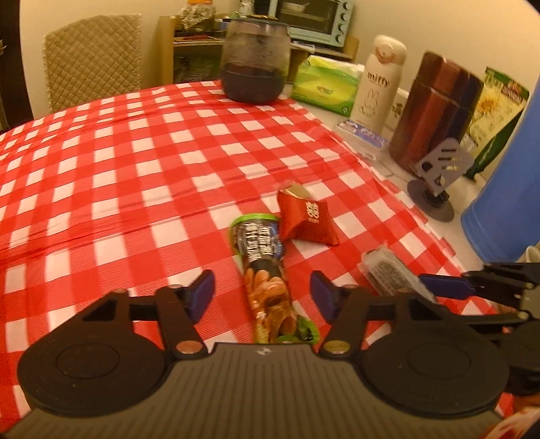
So how far away from us is the green-edged snack wrapper at (268, 280) in this picture in cm? No need to be exact. Tell me briefly.
Answer:
Roughly 16 centimeters from the viewpoint.
quick check: the point at (273, 171) or the point at (206, 79) closer to cam? Answer in a sentence.
Answer:
Pretty sure it's the point at (273, 171).
The point at (415, 278) from the green-edged snack wrapper at (268, 280), distance in cm? No need to be exact. Tell me briefly.
Answer:
Close to 12 centimeters.
I need the depth offset of the point at (421, 257) relative to the point at (248, 330), please. I need it in cm. No need to be exact. Tell me briefly.
Answer:
7 centimeters farther.
How far away does the point at (415, 278) sit from the point where this was shot in cm? No need to be exact. Tell me briefly.
Answer:
Approximately 17 centimeters.
